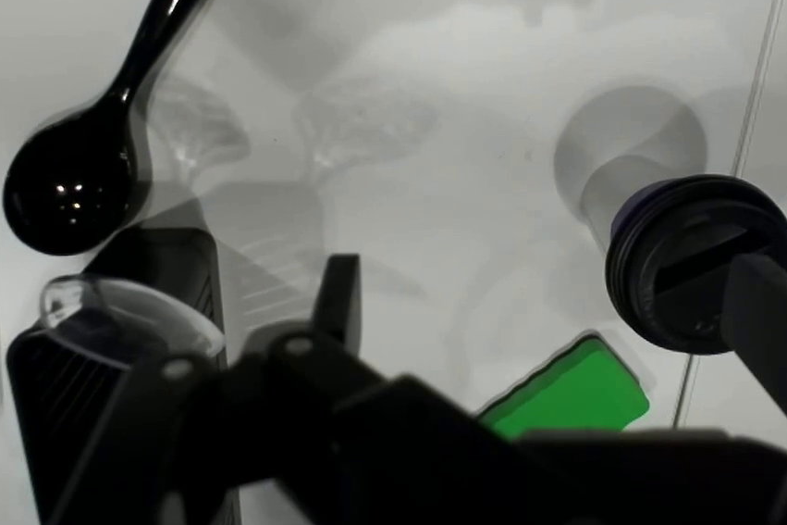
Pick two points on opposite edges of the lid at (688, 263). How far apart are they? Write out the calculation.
Physical size ~ 7.6 cm
Opposite edges: (631, 328), (757, 187)
Apparent size = sqrt((757 - 631)**2 + (328 - 187)**2) = 189 px
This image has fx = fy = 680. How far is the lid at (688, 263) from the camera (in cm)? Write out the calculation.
Distance from the camera = focal length * physical size / apparent size = 680 * 7.6 / 189 = 27.3 cm
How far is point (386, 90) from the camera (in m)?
0.348
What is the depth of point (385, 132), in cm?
35.5
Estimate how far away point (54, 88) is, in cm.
33.8
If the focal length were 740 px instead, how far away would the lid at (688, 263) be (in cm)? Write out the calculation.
Distance from the camera = focal length * physical size / apparent size = 740 * 7.6 / 189 = 29.8 cm
